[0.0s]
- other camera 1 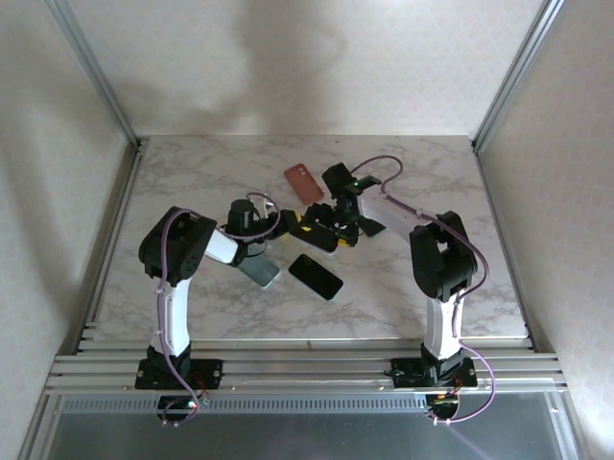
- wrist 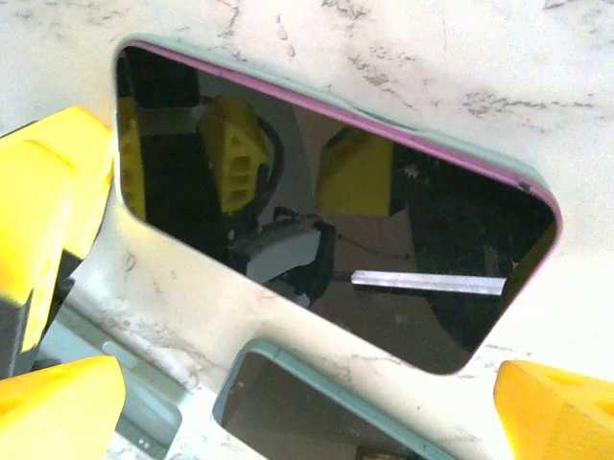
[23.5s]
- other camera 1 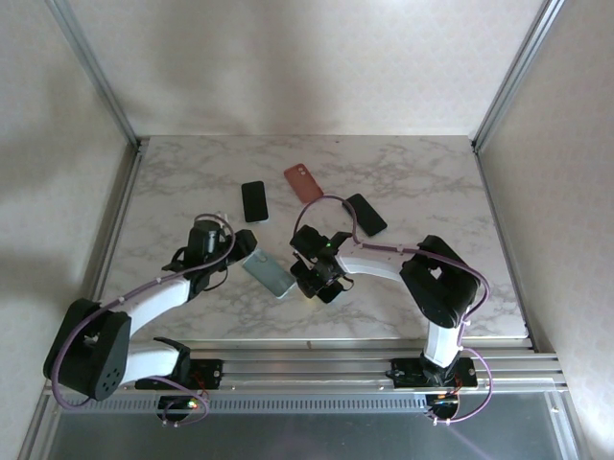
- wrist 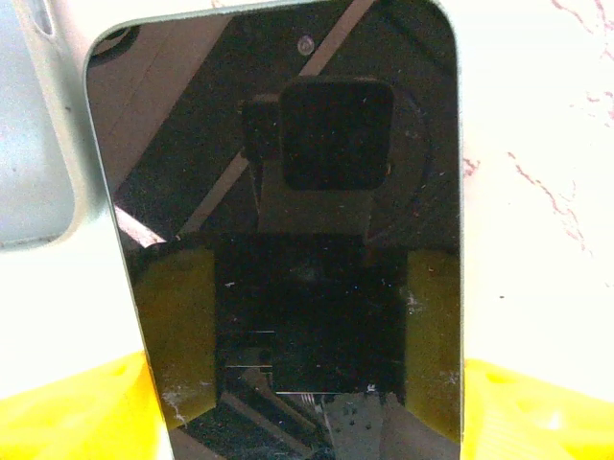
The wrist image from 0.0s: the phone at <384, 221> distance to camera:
0.114 metres
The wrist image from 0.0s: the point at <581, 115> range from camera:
0.097 metres
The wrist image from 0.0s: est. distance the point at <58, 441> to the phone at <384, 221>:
0.093 metres
